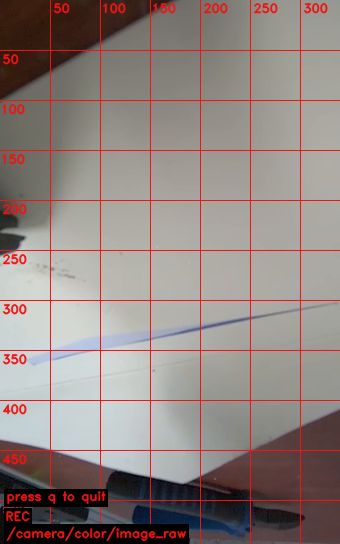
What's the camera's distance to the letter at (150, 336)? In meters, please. approx. 0.133 m
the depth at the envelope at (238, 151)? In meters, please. approx. 0.074 m
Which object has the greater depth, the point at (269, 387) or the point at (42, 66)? the point at (269, 387)
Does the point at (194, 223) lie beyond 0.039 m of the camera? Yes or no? yes
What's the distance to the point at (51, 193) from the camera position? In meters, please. approx. 0.090 m
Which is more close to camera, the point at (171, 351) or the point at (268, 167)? the point at (268, 167)
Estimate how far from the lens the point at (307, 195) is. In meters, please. approx. 0.080 m
